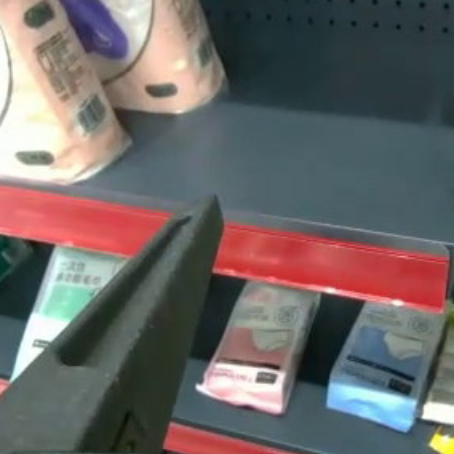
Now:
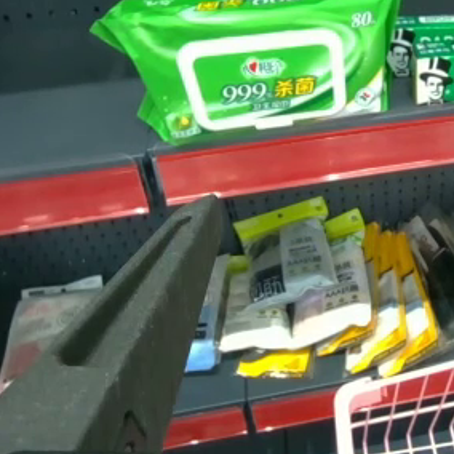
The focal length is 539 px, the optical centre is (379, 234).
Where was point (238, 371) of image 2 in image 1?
[431, 443]
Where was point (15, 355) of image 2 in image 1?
[232, 336]
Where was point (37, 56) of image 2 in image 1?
[353, 72]
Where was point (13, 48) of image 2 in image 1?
[331, 57]
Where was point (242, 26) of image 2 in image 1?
out of view
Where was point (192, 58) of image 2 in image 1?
out of view
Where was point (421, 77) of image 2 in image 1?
out of view
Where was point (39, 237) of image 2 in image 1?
hidden
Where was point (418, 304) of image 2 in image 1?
out of view
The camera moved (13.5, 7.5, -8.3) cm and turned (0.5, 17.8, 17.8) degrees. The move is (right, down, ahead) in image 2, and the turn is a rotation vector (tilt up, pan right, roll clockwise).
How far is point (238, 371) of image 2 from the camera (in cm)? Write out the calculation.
In image 1: (431, 443)
Lens distortion: small
With the camera's turn undone = (431, 443) rotated by (-0.5, -17.8, -17.8) degrees = (328, 448)
Disparity in x = 328 - 238 = 90 px
Pixels from centre = 328 - 379 = -51 px
Depth = (focal length × move right - pixels from centre × move ahead) / disparity = (539 × 13.5 - (-51) × (-8.3)) / 90 = (7276.5 - 423.3) / 90 = 6853.2 / 90 = 76.1 cm
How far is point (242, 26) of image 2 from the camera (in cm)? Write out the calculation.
In image 1: out of view, so can't triangulate
Depth by eye ≈ 36.5 cm
